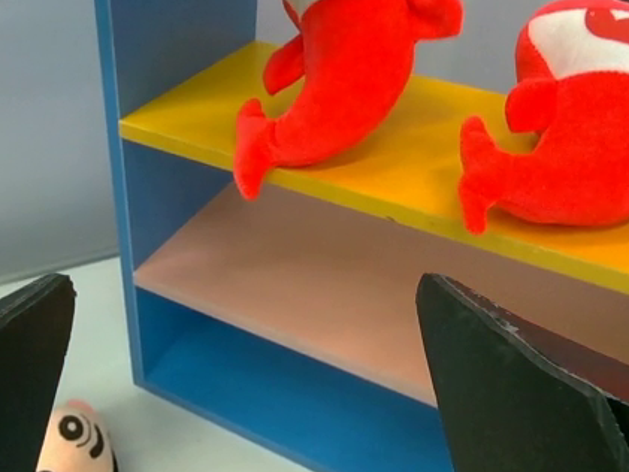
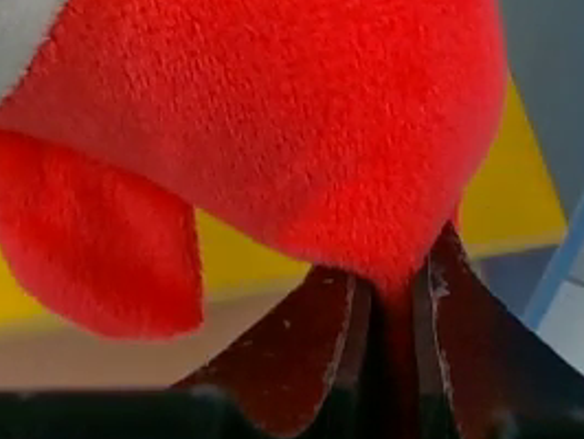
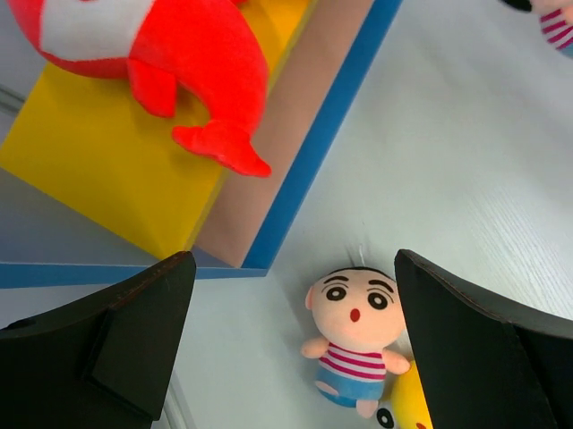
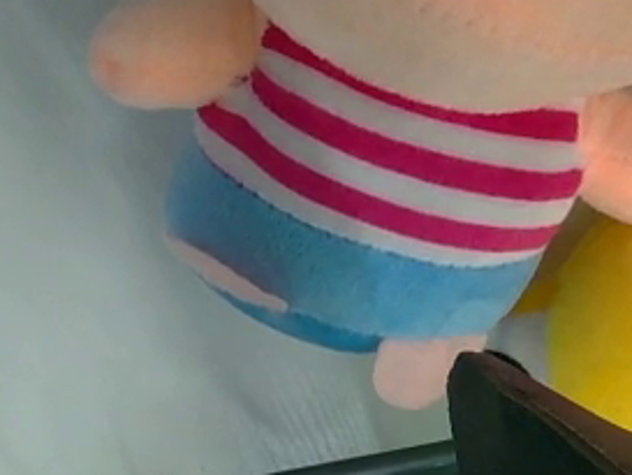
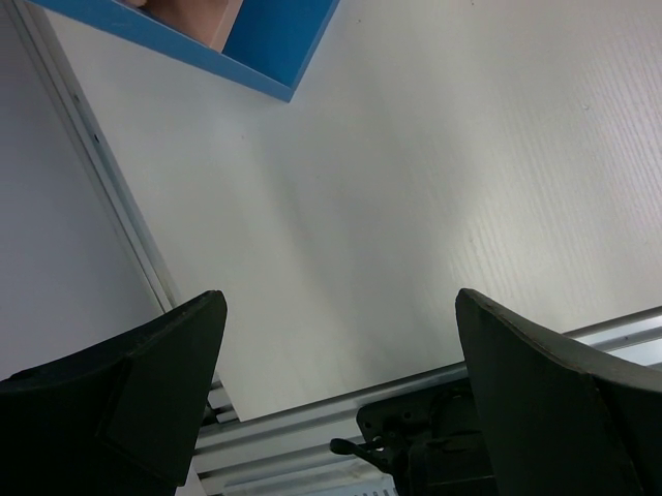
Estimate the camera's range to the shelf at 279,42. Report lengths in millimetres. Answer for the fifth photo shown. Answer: Approximately 328mm.
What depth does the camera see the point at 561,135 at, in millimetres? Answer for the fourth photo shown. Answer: Approximately 185mm.
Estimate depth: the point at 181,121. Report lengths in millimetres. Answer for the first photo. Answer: Approximately 385mm.
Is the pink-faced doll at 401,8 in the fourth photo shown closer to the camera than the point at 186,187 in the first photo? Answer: Yes.
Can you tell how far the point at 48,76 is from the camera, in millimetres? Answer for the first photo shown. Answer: Approximately 598mm.
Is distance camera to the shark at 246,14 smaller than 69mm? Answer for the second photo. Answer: No.
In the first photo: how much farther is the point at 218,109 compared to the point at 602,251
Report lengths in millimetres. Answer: Approximately 90mm.
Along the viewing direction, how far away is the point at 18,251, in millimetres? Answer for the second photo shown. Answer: Approximately 130mm.
